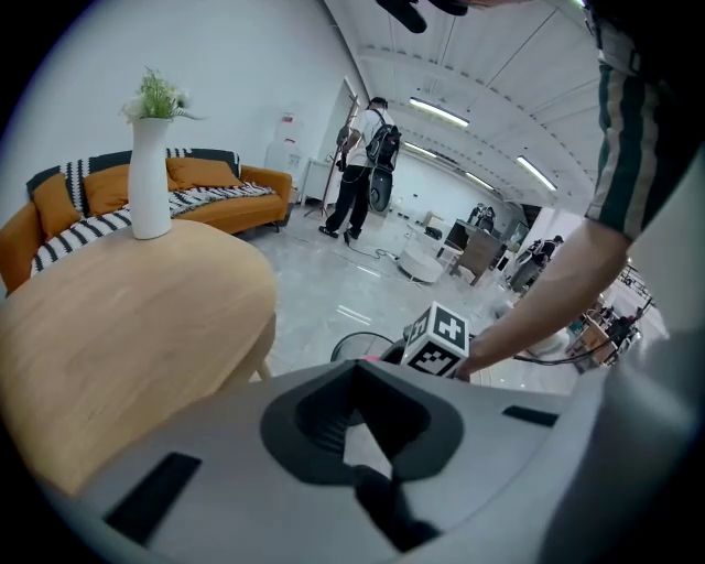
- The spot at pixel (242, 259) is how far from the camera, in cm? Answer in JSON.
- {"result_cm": 26.4}
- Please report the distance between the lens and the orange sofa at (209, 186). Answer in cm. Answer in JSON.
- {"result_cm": 74.3}
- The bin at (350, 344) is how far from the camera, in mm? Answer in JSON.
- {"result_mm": 456}
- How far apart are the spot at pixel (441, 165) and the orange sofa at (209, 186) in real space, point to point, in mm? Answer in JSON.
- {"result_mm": 5581}
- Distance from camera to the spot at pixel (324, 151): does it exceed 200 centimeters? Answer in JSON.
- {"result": true}
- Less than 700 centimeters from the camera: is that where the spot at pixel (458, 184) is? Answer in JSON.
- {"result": true}
